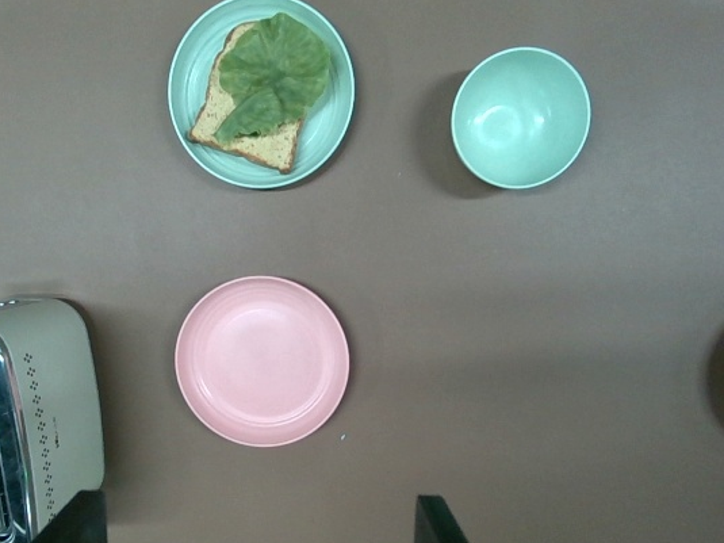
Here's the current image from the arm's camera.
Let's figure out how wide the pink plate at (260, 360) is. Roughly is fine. 20 centimetres
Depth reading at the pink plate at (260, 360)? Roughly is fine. 62 centimetres
